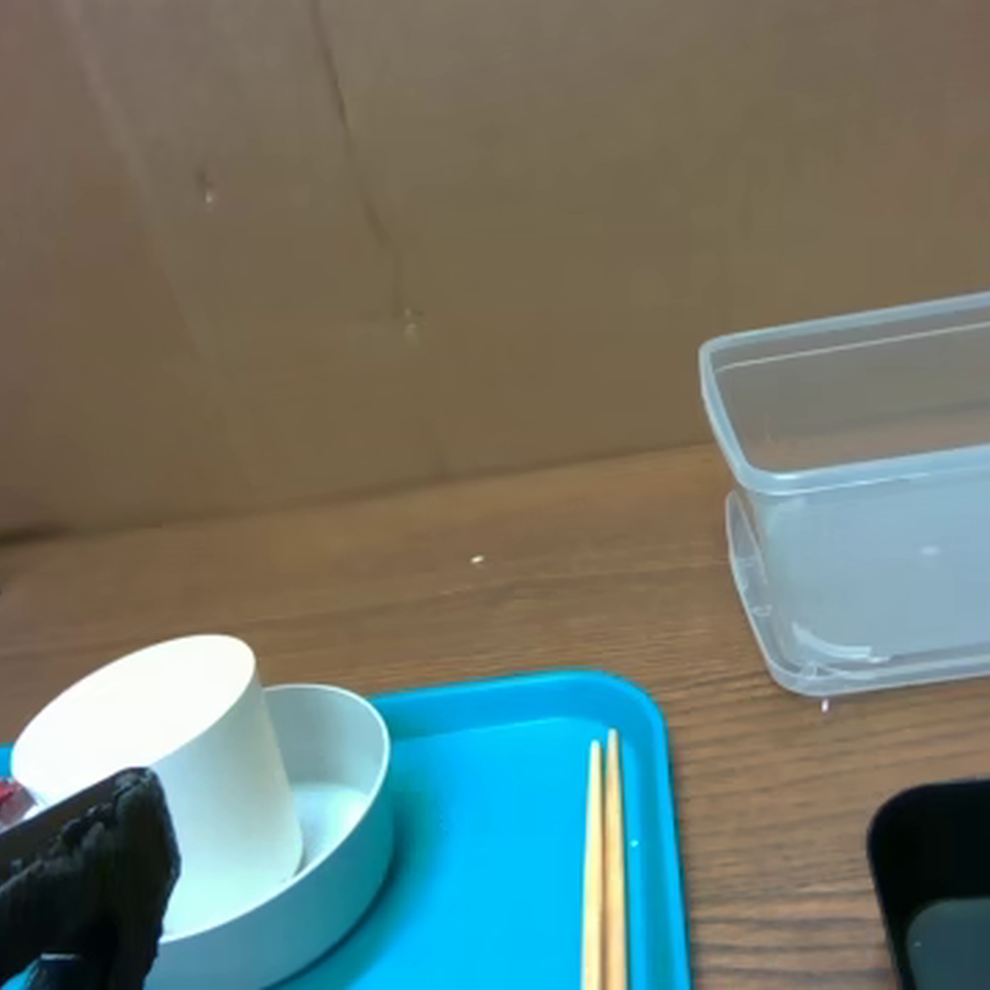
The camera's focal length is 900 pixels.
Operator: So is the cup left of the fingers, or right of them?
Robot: left
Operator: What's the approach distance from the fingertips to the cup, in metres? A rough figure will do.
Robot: 0.16
